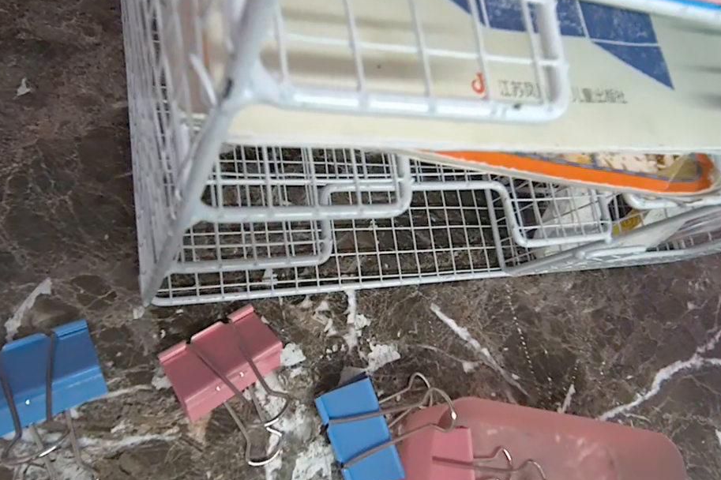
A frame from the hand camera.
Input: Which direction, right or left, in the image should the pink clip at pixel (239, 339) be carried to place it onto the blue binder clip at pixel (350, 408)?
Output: right
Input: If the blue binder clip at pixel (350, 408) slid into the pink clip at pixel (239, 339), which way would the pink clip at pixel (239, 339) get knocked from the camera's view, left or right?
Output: left
